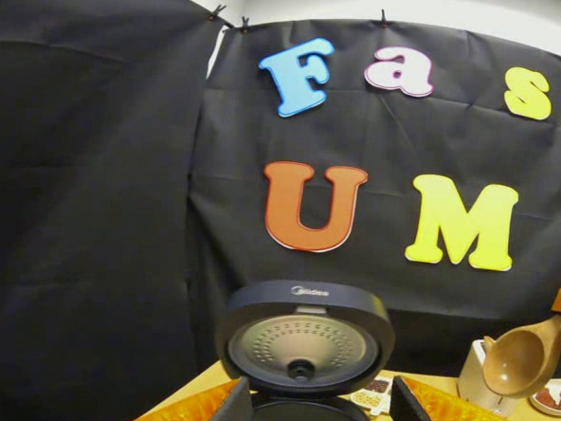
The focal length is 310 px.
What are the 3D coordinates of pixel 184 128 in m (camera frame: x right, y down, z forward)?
(-0.337, -0.326, 0.978)

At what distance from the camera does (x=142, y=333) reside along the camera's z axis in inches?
33.35

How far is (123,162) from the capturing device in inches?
32.30

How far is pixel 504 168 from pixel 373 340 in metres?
0.80

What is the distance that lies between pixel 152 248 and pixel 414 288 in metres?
0.83

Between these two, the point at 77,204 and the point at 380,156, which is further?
the point at 380,156

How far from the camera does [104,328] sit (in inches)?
29.45

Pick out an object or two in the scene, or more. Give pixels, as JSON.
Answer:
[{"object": "wooden spoon", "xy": [533, 346]}]

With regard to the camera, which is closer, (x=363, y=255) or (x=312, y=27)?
(x=363, y=255)

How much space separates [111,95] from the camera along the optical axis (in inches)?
29.50

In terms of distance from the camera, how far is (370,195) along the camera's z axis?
895 mm

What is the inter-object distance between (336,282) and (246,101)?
770mm

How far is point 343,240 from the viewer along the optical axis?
0.90 m

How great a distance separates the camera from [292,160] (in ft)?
3.18

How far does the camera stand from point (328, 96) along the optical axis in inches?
37.50

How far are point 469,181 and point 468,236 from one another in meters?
0.20

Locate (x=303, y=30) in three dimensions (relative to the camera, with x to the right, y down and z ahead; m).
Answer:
(0.048, -0.800, 0.984)

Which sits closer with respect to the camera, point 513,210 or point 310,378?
point 310,378
